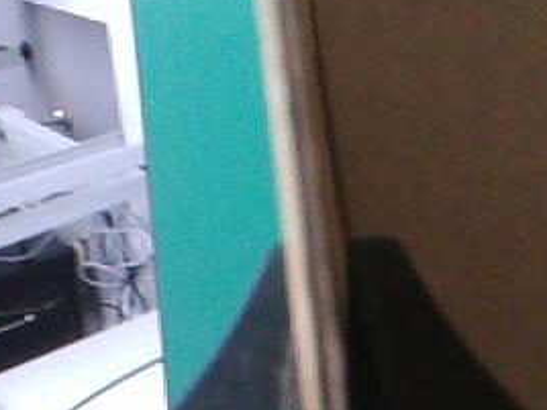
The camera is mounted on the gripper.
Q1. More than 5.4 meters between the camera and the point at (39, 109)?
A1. No.

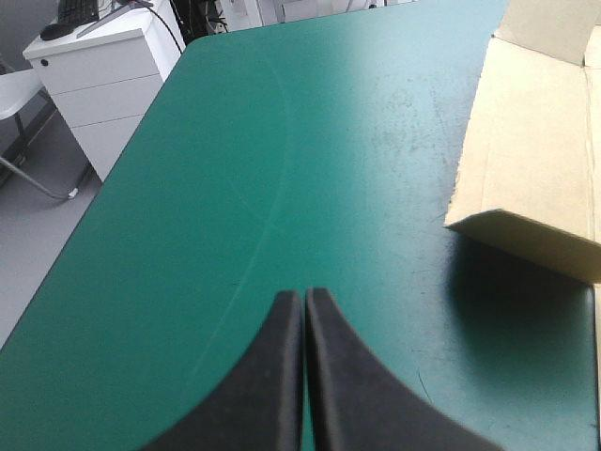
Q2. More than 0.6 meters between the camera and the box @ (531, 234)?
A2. No.

